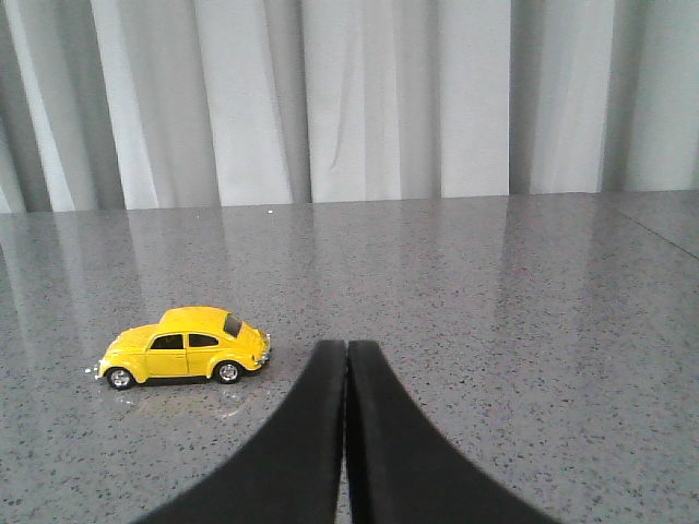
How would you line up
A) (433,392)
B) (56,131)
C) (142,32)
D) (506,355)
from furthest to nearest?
(56,131) → (142,32) → (506,355) → (433,392)

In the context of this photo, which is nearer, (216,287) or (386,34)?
(216,287)

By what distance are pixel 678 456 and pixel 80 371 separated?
363mm

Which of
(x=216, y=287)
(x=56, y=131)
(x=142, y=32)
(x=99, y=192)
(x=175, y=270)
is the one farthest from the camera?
(x=99, y=192)

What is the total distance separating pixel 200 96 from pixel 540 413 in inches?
22.61

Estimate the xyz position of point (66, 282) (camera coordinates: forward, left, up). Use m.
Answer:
(0.518, 0.267, -0.031)

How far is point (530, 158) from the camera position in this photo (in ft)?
2.45

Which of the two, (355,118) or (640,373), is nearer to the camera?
(640,373)

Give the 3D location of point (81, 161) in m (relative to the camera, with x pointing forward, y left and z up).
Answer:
(0.738, 0.360, 0.120)

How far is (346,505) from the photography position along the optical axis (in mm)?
249

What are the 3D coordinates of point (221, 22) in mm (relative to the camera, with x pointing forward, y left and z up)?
(654, 151, 274)

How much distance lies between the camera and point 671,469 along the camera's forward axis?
267 mm

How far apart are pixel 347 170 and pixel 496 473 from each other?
52.4 centimetres

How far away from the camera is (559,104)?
0.70m

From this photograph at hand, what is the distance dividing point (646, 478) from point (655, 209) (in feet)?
1.67

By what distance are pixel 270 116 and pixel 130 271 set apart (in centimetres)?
28.2

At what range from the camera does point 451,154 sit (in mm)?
729

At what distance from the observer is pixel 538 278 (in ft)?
1.60

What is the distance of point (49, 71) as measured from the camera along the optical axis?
0.68 metres

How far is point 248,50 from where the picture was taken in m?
0.67

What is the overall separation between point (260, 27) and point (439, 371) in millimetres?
494

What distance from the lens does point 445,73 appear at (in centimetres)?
68.7

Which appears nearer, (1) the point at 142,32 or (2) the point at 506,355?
(2) the point at 506,355
